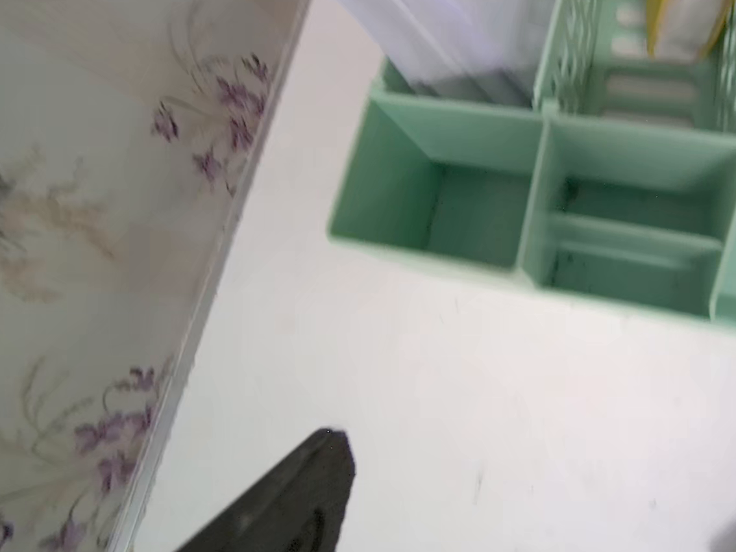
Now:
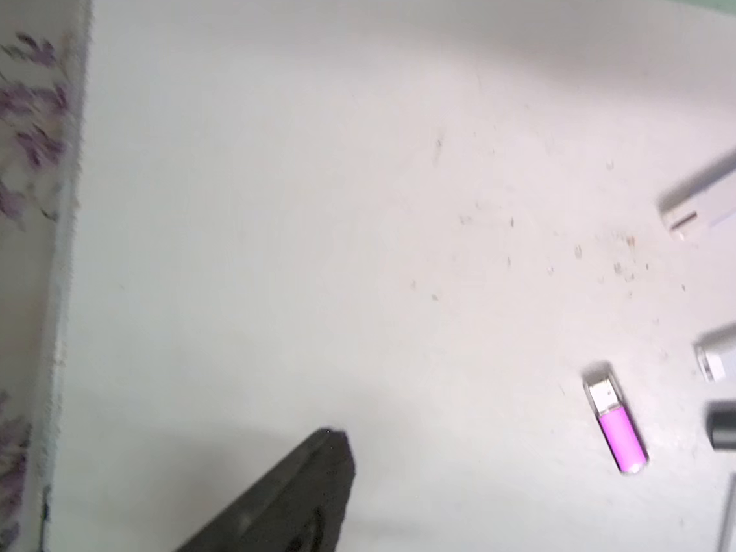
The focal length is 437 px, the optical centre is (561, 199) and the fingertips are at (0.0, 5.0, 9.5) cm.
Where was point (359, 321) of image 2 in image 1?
out of view
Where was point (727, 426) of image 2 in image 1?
out of view
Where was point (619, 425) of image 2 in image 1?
out of view
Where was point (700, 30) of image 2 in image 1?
[723, 355]
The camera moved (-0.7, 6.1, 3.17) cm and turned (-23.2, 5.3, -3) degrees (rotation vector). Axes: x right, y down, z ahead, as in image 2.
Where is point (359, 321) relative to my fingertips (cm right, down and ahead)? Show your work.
In image 1: out of view, so can't triangulate
Depth by eye ≈ 23.4 cm
Right of the camera ≈ -10.8 cm
Down from the camera ≈ 6.1 cm
Offset = (right, down, depth) - fingertips = (-10.8, 6.1, 23.4) - (0.0, 5.0, 9.5) = (-10.8, 1.1, 13.9) cm
Between the fingers? no
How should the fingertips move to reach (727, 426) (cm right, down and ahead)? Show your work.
In image 1: out of view, so can't triangulate
Depth by eye ≈ 22.4 cm
Right of the camera ≈ 8.5 cm
Down from the camera ≈ 10.9 cm
Offset = (right, down, depth) - fingertips = (8.5, 10.9, 22.4) - (0.0, 5.0, 9.5) = (8.5, 5.9, 12.9) cm
Between the fingers? no
